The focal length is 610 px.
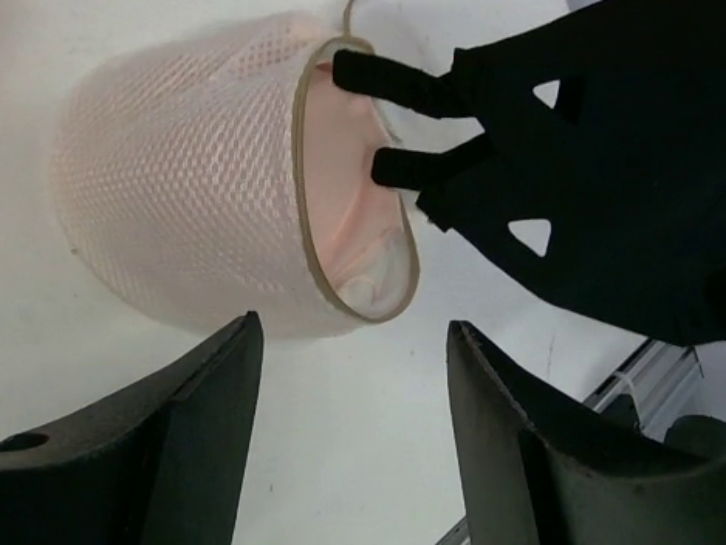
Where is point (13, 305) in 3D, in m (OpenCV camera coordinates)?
(-0.170, 0.016, 0.297)

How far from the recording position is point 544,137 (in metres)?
0.21

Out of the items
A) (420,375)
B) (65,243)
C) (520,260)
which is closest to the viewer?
(520,260)

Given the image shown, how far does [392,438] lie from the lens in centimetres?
43.9

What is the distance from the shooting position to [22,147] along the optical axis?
30.8cm

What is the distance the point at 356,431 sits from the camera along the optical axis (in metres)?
0.42

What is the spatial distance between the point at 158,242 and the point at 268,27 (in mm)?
114

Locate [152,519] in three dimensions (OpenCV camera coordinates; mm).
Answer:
(-28, 33, 82)

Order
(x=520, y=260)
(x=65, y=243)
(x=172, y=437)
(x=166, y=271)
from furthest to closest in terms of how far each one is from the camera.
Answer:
(x=65, y=243) > (x=166, y=271) > (x=520, y=260) > (x=172, y=437)

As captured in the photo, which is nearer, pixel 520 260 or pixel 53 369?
pixel 520 260

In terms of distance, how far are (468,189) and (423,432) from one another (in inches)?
10.30

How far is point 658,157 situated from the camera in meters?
0.20

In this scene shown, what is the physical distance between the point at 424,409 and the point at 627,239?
0.27 meters

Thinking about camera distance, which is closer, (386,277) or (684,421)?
(386,277)

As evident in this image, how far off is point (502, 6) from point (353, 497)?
1.582 ft

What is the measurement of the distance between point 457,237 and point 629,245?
28.6 centimetres

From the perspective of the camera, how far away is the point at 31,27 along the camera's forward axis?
0.32 m

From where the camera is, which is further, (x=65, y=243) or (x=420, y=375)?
(x=420, y=375)

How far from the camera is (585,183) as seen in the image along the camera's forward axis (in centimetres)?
21.6

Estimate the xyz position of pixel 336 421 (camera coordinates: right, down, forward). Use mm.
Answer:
(-17, 100, 410)

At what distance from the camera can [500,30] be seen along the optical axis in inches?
23.29

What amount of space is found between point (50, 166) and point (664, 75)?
28.8cm

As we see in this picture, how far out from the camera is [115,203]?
0.940 ft
